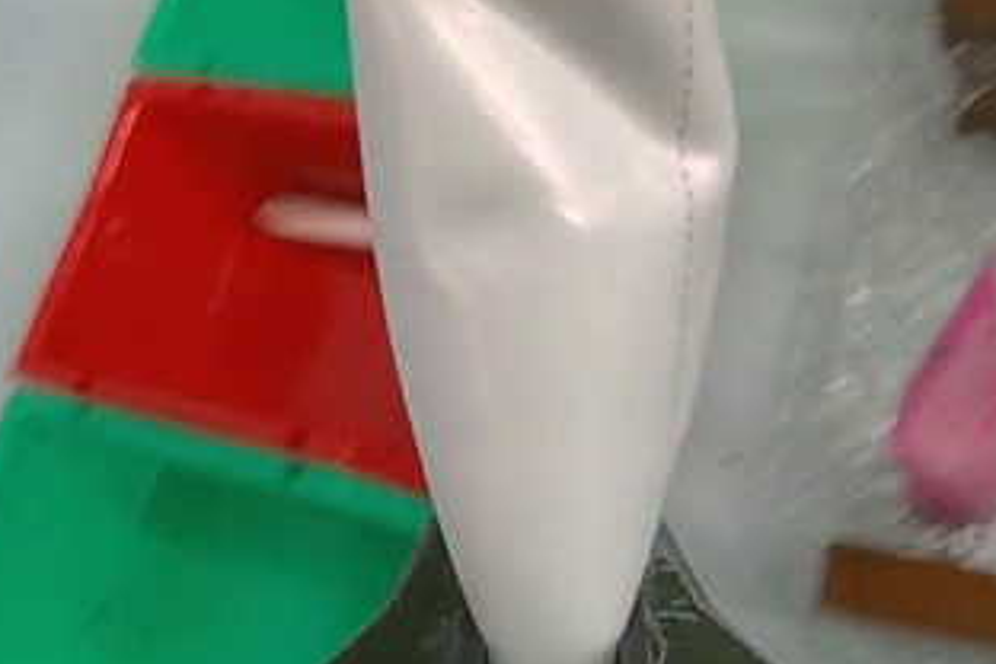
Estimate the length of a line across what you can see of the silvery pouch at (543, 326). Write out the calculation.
Real span ≈ 2.6 cm
Opposite edges: (395, 342), (709, 310)
Span in pixels = √((709 − 395)² + (342 − 310)²) = 316 px
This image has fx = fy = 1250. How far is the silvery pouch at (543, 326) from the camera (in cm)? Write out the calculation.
Distance = focal length × real span ÷ span in pixels = 1250 × 2.6 ÷ 316 = 10.3 cm
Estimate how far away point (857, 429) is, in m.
0.409
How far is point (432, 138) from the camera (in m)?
0.094
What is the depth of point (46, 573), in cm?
45.7
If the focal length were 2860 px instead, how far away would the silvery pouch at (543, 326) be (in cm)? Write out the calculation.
Distance = focal length × real span ÷ span in pixels = 2860 × 2.6 ÷ 316 = 23.5 cm
